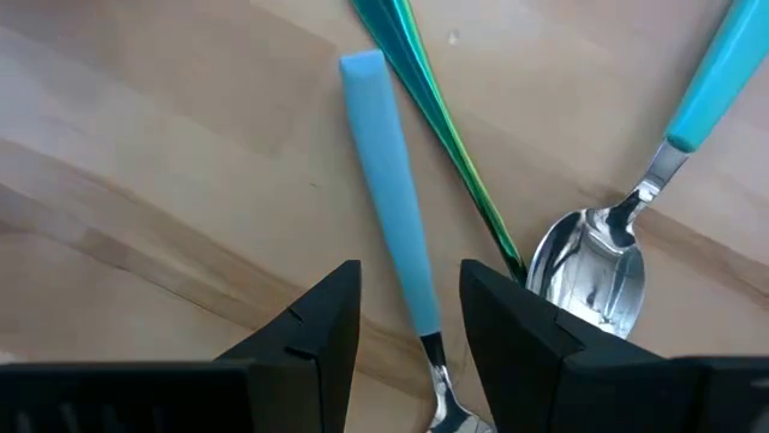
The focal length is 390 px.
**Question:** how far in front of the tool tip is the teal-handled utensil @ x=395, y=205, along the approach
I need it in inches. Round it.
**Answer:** 1 inch

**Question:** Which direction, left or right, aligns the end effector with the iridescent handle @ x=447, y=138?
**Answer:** right

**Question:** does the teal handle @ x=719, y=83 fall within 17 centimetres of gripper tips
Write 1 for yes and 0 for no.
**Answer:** 1

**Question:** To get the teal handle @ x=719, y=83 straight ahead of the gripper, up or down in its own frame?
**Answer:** up

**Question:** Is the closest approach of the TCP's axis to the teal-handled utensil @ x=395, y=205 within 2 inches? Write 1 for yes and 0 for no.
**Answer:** 1

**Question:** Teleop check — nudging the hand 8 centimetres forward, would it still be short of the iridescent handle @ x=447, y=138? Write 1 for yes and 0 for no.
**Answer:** 0

